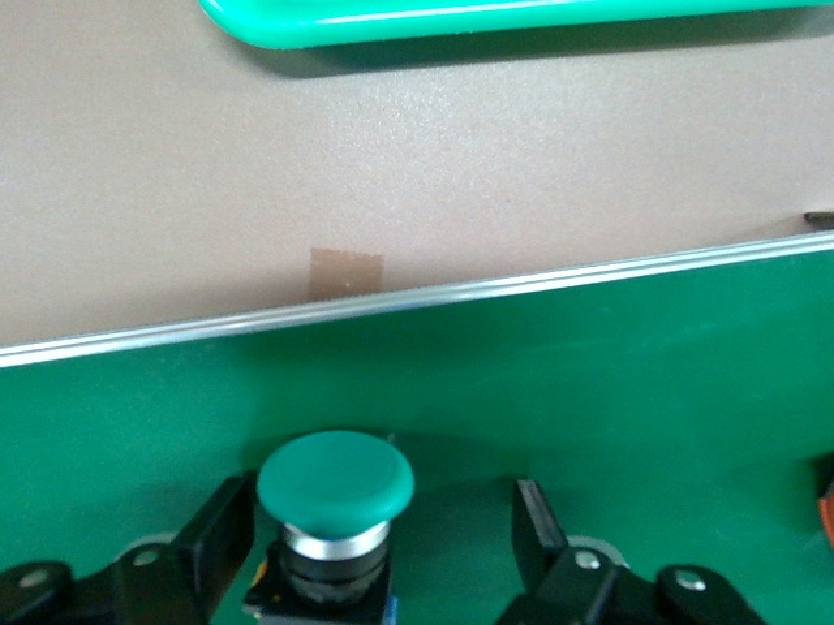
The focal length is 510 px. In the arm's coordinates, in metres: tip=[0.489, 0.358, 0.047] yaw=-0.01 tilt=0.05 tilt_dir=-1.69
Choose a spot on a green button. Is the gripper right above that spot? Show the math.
Green button: at (331, 485)
Where the gripper would land: (387, 498)
Offset right in the image ≈ -0.011 m
Offset up in the image ≈ 0.025 m
Image right, in the arm's axes = (cos(yaw), sin(yaw)) = (cos(-0.01), sin(-0.01)) = (1.000, -0.010)
Image up, in the arm's axes = (-sin(yaw), cos(yaw)) = (0.010, 1.000)
Move = offset right × image right + offset up × image up = -0.011 × (1.000, -0.010) + 0.025 × (0.010, 1.000) = (-0.011, 0.025) m
New position = tip + move = (0.489, 0.358) + (-0.011, 0.025) = (0.478, 0.383) m
Length of the move = √((-0.011)² + 0.025²) = 0.027 m
Lined up (within 0.02 m)? 0.027 ≥ 0.02, so no
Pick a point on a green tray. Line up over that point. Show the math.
Green tray: at (284, 25)
Where the gripper would land: (387, 498)
Offset right in the image ≈ -0.032 m
Offset up in the image ≈ 0.153 m
Image right, in the arm's axes = (cos(yaw), sin(yaw)) = (cos(-0.01), sin(-0.01)) = (1.000, -0.010)
Image up, in the arm's axes = (-sin(yaw), cos(yaw)) = (0.010, 1.000)
Move = offset right × image right + offset up × image up = -0.032 × (1.000, -0.010) + 0.153 × (0.010, 1.000) = (-0.030, 0.153) m
New position = tip + move = (0.489, 0.358) + (-0.030, 0.153) = (0.459, 0.511) m
Length of the move = √((-0.030)² + 0.153²) = 0.156 m
Lined up before moving (within 0.02 m)? 0.156 ≥ 0.02, so no
